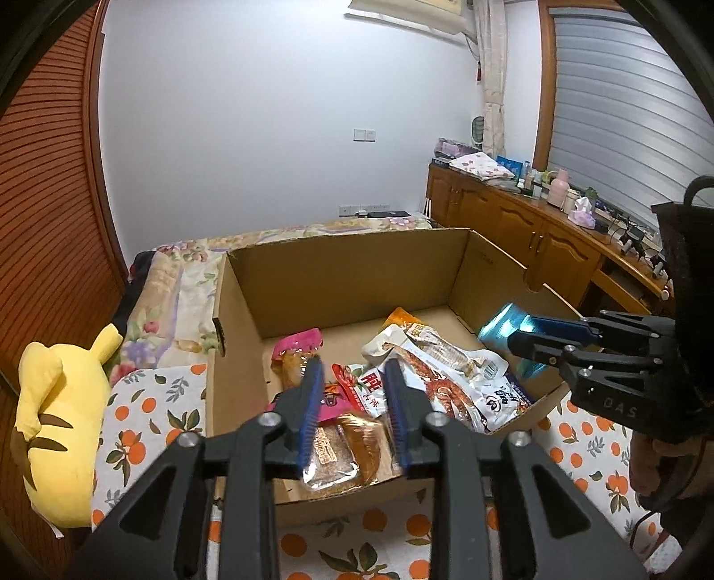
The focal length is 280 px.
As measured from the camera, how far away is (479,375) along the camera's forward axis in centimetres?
27.4

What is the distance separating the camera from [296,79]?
1.36m

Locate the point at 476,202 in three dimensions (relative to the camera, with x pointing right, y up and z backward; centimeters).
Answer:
(82.4, 63.2, -164.4)

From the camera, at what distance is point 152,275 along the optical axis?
28.67 inches

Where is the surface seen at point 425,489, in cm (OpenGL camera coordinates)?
(6.1, -16.7, -18.8)

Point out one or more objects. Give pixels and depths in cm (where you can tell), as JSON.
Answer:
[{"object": "brown snack packet", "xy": [344, 455], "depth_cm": 19.9}, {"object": "pink packet", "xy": [299, 344], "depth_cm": 28.7}, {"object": "wooden cabinet", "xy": [531, 239], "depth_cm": 127.1}, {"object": "white snack bag", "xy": [446, 375], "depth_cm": 27.6}, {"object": "open cardboard box", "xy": [348, 277], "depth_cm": 31.7}, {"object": "yellow plush toy", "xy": [58, 424]}]

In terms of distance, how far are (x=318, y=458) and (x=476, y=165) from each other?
1.93 meters

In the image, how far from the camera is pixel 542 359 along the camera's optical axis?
0.14 meters

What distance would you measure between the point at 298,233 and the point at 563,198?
1517 millimetres

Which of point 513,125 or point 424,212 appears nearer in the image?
point 513,125

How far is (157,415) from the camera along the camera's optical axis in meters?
0.22

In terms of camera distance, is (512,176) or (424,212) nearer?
(512,176)

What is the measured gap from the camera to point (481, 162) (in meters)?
1.60

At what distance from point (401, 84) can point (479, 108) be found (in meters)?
0.74

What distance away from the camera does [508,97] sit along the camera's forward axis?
142.1cm

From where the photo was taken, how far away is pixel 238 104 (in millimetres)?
1342

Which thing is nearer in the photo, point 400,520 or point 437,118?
point 400,520

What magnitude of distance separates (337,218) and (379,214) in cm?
33.4
